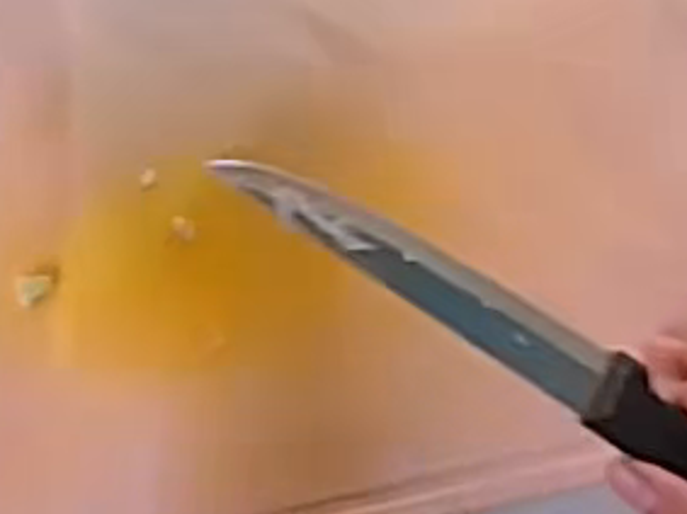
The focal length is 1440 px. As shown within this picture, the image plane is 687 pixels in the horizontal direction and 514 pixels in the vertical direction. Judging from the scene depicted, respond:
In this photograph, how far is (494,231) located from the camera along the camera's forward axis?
20.69 inches

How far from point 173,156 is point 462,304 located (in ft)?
0.435

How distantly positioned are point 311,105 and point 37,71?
102 mm

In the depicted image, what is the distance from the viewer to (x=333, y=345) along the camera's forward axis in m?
0.523

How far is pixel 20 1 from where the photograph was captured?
53.1 cm

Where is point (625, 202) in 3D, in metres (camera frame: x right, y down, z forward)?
(0.100, -0.020, 0.517)

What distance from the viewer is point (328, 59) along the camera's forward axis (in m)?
0.533

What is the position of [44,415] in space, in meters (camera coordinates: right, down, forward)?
(-0.108, 0.057, 0.527)

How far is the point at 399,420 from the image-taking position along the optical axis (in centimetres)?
52.2

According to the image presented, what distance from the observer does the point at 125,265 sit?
52.8 centimetres

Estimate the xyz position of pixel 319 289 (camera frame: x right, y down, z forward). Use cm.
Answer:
(-0.9, 1.1, 52.2)

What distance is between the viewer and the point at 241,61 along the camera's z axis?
1.751 ft

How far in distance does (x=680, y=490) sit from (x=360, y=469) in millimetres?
121

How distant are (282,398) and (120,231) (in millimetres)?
85

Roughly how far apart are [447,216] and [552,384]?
0.295ft

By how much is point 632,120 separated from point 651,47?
27 mm

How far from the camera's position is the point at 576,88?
52.2 centimetres

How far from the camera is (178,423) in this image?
1.734ft
